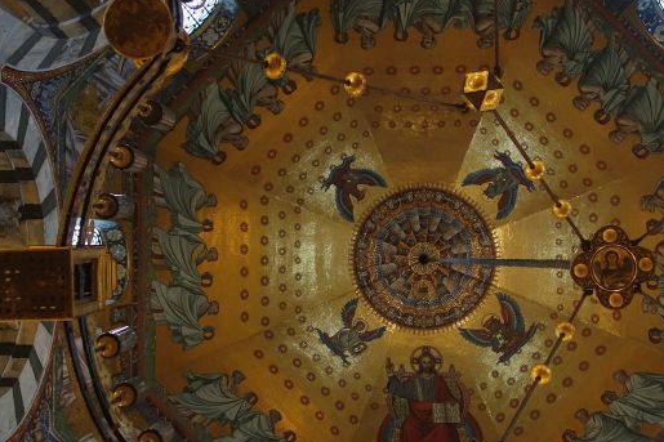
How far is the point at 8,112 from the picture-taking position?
9.08 metres

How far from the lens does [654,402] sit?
12372 mm

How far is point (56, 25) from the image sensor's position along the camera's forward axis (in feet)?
30.1

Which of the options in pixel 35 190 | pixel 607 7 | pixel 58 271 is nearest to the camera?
pixel 58 271

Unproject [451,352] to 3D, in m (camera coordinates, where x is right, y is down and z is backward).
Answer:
(2.54, 2.78, -14.13)

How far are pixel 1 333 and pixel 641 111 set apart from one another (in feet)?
37.2

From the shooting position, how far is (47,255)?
6.27m

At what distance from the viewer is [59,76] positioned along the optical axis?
9.68m

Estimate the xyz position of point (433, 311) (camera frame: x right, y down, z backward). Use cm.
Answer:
(219, 193, -1433)

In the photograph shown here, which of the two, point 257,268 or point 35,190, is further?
point 257,268

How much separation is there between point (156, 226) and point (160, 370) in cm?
274

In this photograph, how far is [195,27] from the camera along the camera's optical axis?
11669 mm

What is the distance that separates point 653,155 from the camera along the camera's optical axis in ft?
41.4

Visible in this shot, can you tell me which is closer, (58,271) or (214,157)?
(58,271)

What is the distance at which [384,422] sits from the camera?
46.0ft

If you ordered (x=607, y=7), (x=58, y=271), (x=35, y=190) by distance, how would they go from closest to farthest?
(x=58, y=271)
(x=35, y=190)
(x=607, y=7)

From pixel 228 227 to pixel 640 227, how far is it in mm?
8063

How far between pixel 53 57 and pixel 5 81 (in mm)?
692

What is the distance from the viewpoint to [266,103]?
43.2ft

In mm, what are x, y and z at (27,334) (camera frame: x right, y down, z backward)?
(-4240, 1593, -9726)

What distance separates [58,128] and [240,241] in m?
4.55

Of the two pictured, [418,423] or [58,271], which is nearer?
[58,271]

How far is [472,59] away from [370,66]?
1993 mm
